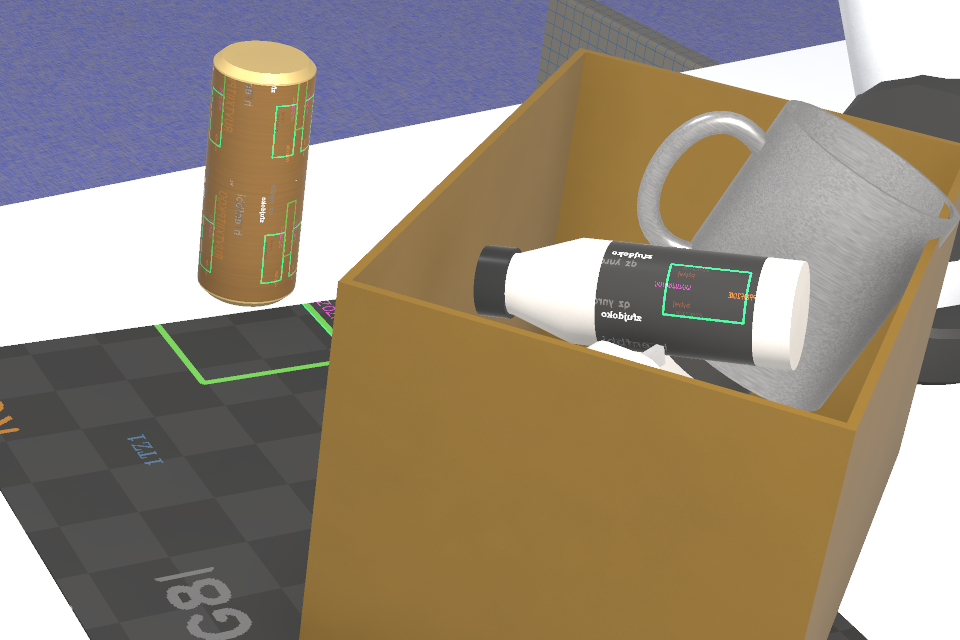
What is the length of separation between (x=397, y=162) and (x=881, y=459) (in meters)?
0.469

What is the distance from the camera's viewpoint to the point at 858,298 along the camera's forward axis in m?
0.900

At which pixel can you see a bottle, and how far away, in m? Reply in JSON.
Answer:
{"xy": [653, 298], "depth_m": 0.848}

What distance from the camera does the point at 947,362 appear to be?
114.0 cm

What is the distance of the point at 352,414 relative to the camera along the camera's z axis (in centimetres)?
81.7

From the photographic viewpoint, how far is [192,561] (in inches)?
36.06

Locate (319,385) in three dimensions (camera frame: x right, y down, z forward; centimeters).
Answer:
(-8.1, 3.3, 106.2)

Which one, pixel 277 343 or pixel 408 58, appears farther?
pixel 408 58

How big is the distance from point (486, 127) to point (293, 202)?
12.00 inches

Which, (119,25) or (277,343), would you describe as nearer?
(277,343)

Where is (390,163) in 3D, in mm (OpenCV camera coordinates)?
(-56, -98, 1317)

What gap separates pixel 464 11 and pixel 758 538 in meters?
2.884

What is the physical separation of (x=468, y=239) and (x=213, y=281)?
0.232 m

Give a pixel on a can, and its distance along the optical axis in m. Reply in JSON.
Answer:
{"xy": [255, 172], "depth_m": 1.087}

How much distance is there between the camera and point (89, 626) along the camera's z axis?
86.7cm

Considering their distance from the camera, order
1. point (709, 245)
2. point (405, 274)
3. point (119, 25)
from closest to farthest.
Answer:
point (405, 274) < point (709, 245) < point (119, 25)

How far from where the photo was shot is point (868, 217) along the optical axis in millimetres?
882

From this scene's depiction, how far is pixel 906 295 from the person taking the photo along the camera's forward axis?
847mm

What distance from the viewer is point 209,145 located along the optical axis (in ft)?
3.601
